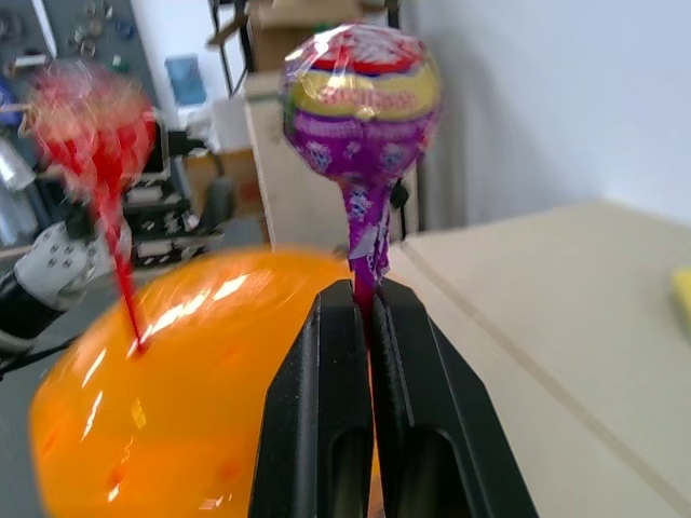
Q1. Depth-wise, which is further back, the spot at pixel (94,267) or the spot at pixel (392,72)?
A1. spot at pixel (94,267)

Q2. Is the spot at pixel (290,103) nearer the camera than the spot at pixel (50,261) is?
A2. yes

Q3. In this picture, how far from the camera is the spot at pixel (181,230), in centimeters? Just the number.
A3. 27.5

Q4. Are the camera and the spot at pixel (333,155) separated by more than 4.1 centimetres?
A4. yes

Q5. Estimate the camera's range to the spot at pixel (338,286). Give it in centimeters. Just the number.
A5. 9.3

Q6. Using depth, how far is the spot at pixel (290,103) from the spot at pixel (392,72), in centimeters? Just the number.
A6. 2.3

